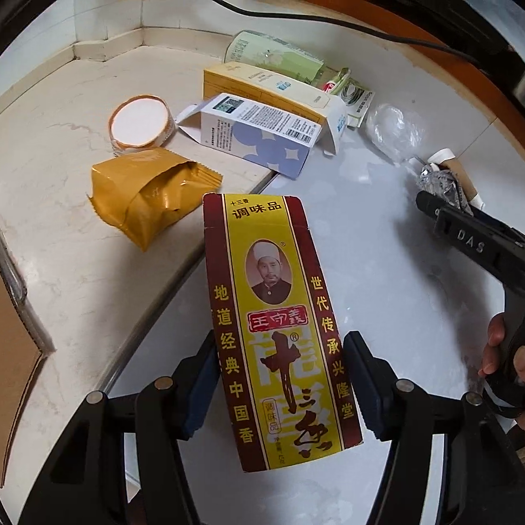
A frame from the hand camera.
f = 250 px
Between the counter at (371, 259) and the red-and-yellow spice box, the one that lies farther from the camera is the counter.
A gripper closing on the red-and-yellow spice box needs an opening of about 0.06m.
